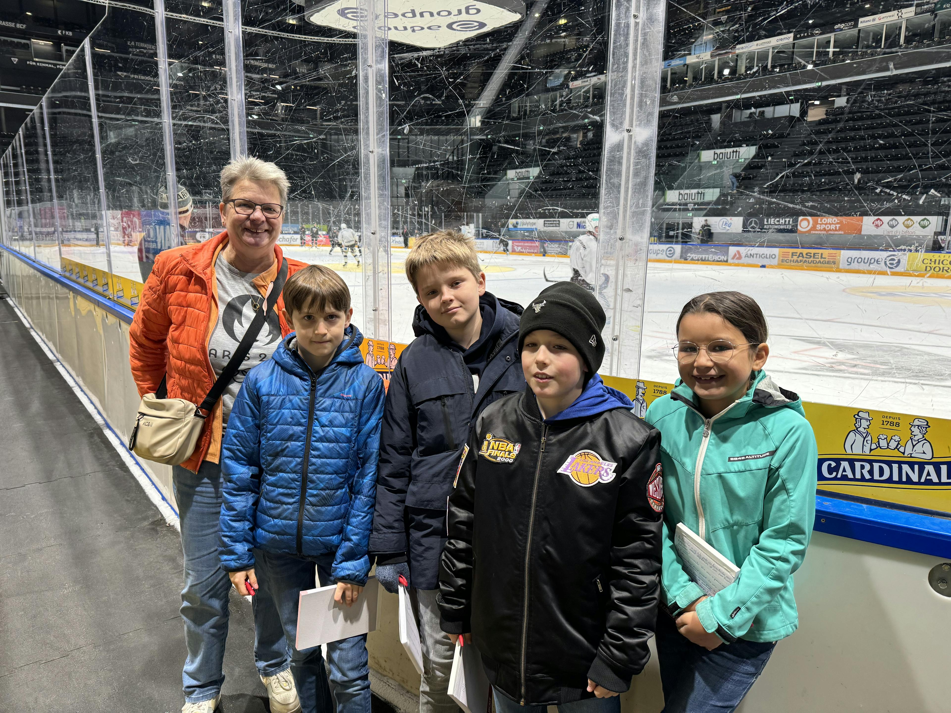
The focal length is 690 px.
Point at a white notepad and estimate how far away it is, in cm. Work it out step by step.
Position in the image: (409, 629)
Endpoints: (400, 585), (420, 675)
Span in pixels = sqrt((420 - 400)^2 + (675 - 585)^2) = 92 px
Real span ≈ 18.4 cm
Distance from the camera = focal length * real span / span in pixels = 690 * 18.4 / 92 = 138.0 cm
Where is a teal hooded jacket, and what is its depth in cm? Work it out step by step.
Position in the image: (738, 503)
Endpoints: (748, 640), (757, 374)
Span in pixels = sqrt((757 - 748)^2 + (640 - 374)^2) = 266 px
Real span ≈ 44.4 cm
Distance from the camera = focal length * real span / span in pixels = 690 * 44.4 / 266 = 115.2 cm
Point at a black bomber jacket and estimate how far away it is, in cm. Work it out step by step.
Position in the image: (556, 547)
Endpoints: (531, 391), (551, 701)
Span in pixels = sqrt((551 - 531)^2 + (701 - 391)^2) = 311 px
Real span ≈ 52.8 cm
Distance from the camera = focal length * real span / span in pixels = 690 * 52.8 / 311 = 117.1 cm
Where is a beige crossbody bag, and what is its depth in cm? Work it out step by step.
Position in the image: (182, 416)
Endpoints: (142, 457), (286, 261)
Span in pixels = sqrt((286 - 142)^2 + (457 - 261)^2) = 243 px
Real span ≈ 59.3 cm
Distance from the camera = focal length * real span / span in pixels = 690 * 59.3 / 243 = 168.4 cm
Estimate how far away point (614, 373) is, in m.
1.596
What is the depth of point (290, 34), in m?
2.411
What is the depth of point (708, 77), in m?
1.399
